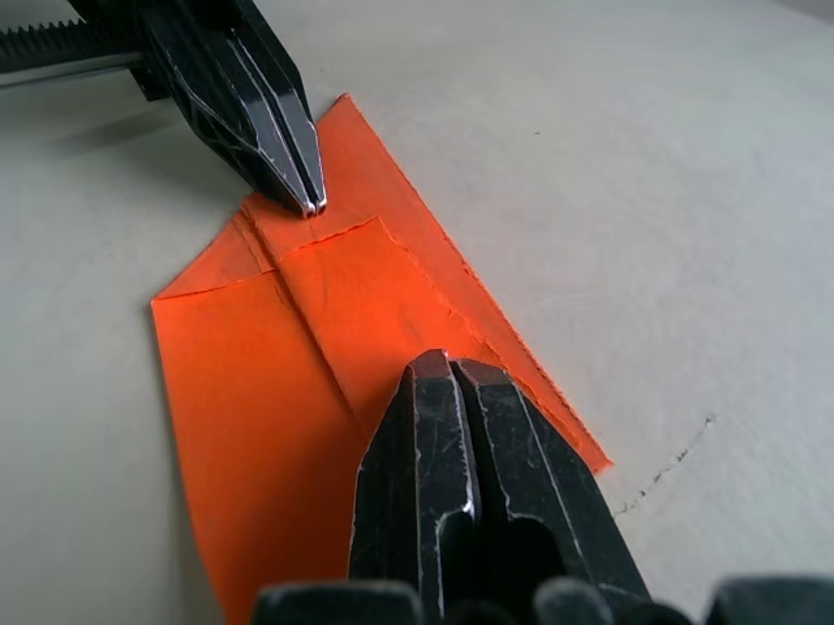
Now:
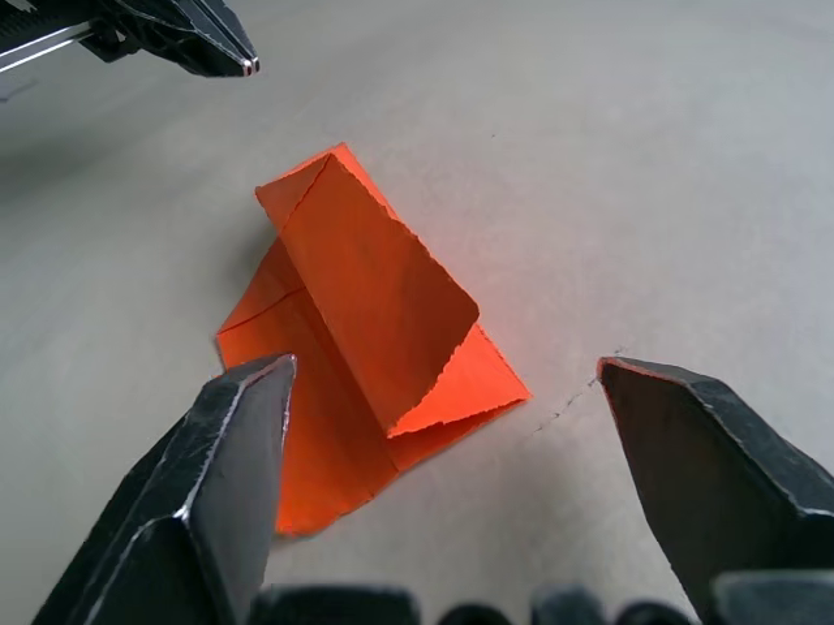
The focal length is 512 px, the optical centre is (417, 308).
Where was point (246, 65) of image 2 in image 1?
moved
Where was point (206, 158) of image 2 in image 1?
hidden
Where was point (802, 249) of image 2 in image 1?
out of view
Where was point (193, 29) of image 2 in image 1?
moved
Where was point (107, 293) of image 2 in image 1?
out of view
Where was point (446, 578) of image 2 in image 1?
out of view
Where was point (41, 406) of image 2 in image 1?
out of view
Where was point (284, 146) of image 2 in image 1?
hidden
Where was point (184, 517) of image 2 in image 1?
on the gripper
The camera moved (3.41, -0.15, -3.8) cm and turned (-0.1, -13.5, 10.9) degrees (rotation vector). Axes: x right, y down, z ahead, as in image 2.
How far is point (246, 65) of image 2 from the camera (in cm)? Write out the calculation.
Match in image 1: it moved, so can't triangulate
Estimated depth ≈ 16.7 cm
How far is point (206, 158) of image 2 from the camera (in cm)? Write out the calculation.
Match in image 1: hidden, so can't triangulate
Estimated depth ≈ 23.5 cm
